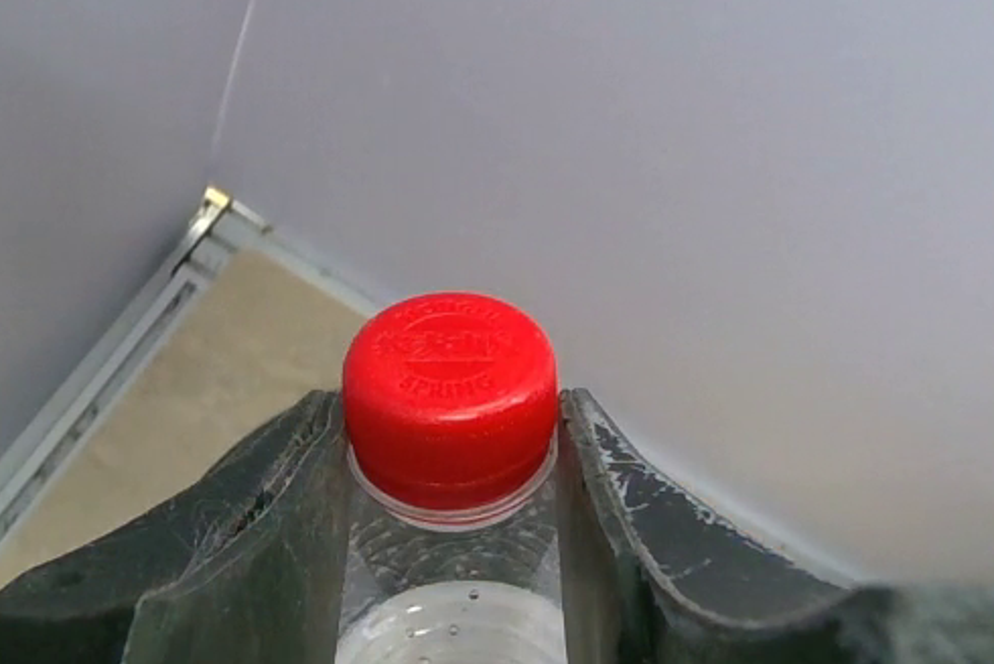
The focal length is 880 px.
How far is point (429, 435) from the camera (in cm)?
12.0
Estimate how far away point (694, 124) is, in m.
0.487
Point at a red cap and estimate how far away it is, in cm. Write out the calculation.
Pixel: (449, 390)
Edge pixels: (450, 293), (450, 510)
Span in pixels = 510 - 293 = 217 px
True span ≈ 3.3 cm
Distance = focal length * true span / span in pixels = 880 * 3.3 / 217 = 13.4 cm
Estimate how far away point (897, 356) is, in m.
0.551
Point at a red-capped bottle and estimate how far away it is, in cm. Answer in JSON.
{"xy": [449, 660], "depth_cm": 16.2}
